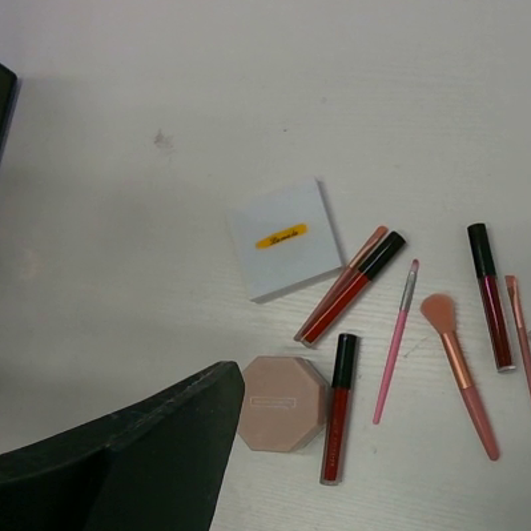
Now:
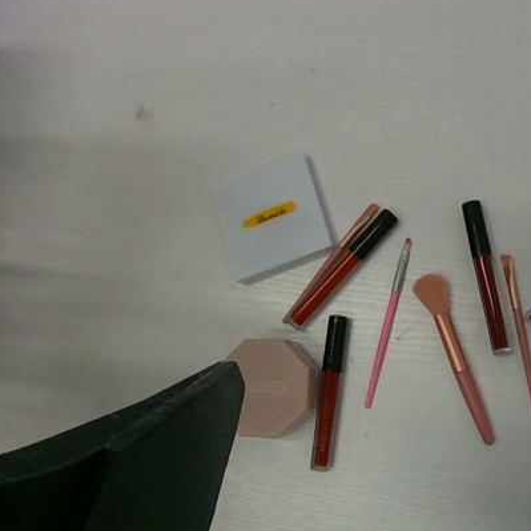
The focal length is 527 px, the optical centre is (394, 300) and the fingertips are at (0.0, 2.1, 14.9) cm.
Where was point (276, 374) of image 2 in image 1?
[287, 391]
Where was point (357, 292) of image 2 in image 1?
[366, 311]
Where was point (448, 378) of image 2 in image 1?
[454, 395]
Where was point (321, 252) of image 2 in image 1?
[331, 272]
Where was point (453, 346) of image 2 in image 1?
[459, 364]
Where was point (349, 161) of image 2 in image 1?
[358, 185]
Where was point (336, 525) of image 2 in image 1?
out of view
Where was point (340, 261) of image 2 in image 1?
[349, 281]
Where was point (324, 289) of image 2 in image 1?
[334, 308]
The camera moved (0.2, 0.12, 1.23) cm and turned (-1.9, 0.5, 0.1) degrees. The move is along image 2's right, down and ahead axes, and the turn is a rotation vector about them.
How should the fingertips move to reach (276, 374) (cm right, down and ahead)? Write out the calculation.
In image 1: (287, 391)
Lens distortion: small
With the camera's turn undone = (287, 391) rotated by (1.9, -0.5, -0.1) degrees = (283, 373)
Shift in x = 283 - 276 = 7 px, too small to triangulate
Depth ≈ 33.7 cm
Right of the camera = (x - centre x) · depth / focal length = (276 - 394) · 33.7 / 527 = -7.5 cm
Down from the camera = (y - centre y) · depth / focal length = (374 - 300) · 33.7 / 527 = 4.7 cm
Offset = (right, down, depth) - fingertips = (-7.5, 4.7, 33.7) - (0.0, 2.1, 14.9) = (-7.5, 2.6, 18.8) cm
Between the fingers? no
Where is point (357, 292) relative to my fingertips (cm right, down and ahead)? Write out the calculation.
In image 1: (366, 311)
Lens distortion: small
With the camera's turn undone = (366, 311) rotated by (1.9, -0.5, -0.1) degrees = (361, 294)
Shift in x = 361 - 357 = 4 px, too small to triangulate
Depth ≈ 36.5 cm
Right of the camera = (x - centre x) · depth / focal length = (357 - 394) · 36.5 / 527 = -2.6 cm
Down from the camera = (y - centre y) · depth / focal length = (292 - 300) · 36.5 / 527 = -0.6 cm
Offset = (right, down, depth) - fingertips = (-2.6, -0.6, 36.5) - (0.0, 2.1, 14.9) = (-2.6, -2.7, 21.6) cm
Between the fingers? no
